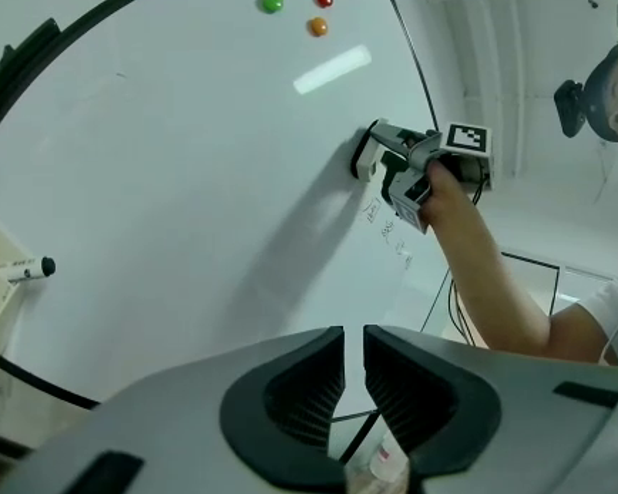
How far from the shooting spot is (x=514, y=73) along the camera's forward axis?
3.211ft

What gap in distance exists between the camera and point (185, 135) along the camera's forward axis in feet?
0.657

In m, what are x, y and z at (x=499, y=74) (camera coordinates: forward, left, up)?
(0.958, -1.449, 1.370)

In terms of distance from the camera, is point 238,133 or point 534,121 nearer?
point 238,133

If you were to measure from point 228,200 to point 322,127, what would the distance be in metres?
0.174

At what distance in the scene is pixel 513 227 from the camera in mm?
1647

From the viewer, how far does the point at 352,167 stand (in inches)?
13.68

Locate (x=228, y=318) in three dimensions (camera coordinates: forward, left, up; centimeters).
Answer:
(28.7, 11.0, -9.6)

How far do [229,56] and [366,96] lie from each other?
247 mm

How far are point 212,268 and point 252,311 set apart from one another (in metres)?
0.088

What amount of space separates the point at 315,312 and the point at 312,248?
0.123m

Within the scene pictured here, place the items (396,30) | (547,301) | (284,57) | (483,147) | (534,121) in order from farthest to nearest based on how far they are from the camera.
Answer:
1. (547,301)
2. (534,121)
3. (396,30)
4. (284,57)
5. (483,147)

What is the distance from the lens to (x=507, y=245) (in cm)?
163.1

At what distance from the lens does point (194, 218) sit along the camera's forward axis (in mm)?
232

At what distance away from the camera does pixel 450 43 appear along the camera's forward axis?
1099 millimetres

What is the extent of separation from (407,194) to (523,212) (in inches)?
102.02

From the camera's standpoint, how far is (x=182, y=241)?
0.231 m

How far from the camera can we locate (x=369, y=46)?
291mm

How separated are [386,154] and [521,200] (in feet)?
8.584

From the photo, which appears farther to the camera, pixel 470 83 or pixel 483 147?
pixel 470 83

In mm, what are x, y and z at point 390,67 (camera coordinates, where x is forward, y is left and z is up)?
(339, -157, 378)

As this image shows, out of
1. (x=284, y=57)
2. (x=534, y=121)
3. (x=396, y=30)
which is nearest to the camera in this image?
(x=284, y=57)

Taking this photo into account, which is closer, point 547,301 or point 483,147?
point 483,147
